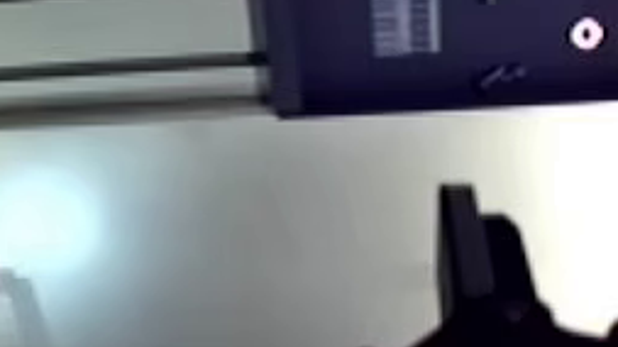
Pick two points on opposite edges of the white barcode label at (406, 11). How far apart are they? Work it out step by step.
Actual size: about 3.6 cm
Edge pixels: (371, 13), (437, 10)
Size in pixels = sqrt((437 - 371)^2 + (13 - 10)^2) = 66 px
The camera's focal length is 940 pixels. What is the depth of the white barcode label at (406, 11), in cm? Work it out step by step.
Depth = focal length * actual size / size in pixels = 940 * 3.6 / 66 = 51.3 cm
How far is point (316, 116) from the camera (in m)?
0.516
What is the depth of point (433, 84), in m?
0.534
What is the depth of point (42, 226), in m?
0.570
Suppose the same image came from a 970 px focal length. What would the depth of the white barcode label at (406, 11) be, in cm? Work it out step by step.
Depth = focal length * actual size / size in pixels = 970 * 3.6 / 66 = 52.9 cm
